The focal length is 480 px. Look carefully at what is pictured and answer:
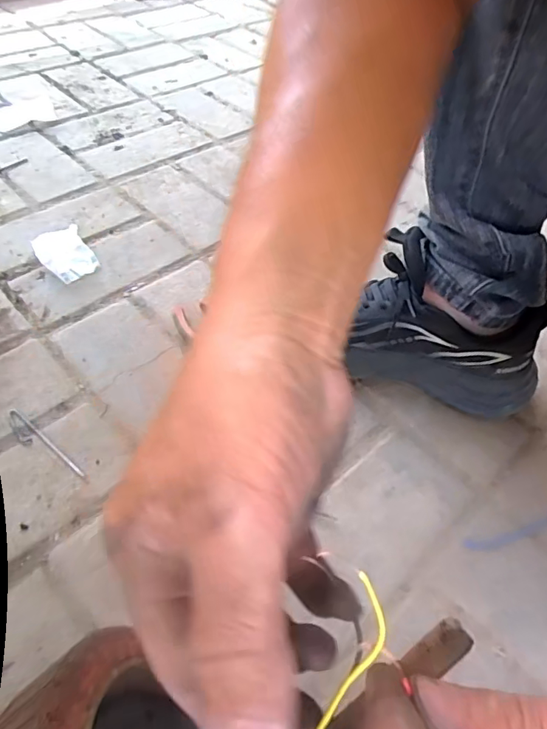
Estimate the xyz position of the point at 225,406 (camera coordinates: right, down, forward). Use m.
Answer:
(-0.013, 0.011, 0.126)

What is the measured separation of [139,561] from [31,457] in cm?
31.5

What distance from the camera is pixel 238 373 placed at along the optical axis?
0.432 feet

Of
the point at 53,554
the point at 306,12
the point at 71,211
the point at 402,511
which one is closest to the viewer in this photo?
the point at 306,12

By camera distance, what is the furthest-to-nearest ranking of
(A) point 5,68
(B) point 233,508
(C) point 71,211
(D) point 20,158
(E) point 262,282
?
(A) point 5,68 → (D) point 20,158 → (C) point 71,211 → (E) point 262,282 → (B) point 233,508

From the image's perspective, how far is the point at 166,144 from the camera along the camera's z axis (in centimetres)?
74.6

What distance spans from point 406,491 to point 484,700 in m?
0.30

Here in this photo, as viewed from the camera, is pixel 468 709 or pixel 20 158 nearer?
pixel 468 709

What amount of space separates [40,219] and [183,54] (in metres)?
0.62

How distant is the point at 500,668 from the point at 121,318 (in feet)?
1.47

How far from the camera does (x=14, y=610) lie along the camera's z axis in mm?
332

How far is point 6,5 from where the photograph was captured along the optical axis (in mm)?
1091

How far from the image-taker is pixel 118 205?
640 mm

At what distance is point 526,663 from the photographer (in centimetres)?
34.2

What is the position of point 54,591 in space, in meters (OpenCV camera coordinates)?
(-0.155, 0.161, 0.342)

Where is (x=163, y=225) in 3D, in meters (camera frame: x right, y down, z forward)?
(-0.141, -0.180, 0.623)

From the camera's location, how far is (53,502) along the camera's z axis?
38.3 centimetres

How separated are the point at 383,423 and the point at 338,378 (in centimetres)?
31.5

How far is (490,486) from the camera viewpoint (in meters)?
0.43

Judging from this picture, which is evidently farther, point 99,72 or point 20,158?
point 99,72

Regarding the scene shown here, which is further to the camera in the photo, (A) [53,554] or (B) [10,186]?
(B) [10,186]

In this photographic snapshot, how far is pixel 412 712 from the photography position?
0.12 metres

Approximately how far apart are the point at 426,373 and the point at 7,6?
126.6 centimetres
